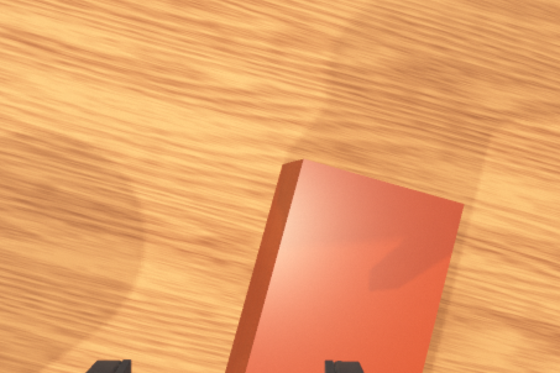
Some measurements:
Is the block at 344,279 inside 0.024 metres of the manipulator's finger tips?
no
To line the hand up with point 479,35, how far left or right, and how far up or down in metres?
0.109 right / 0.102 up
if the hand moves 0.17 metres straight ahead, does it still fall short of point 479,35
no
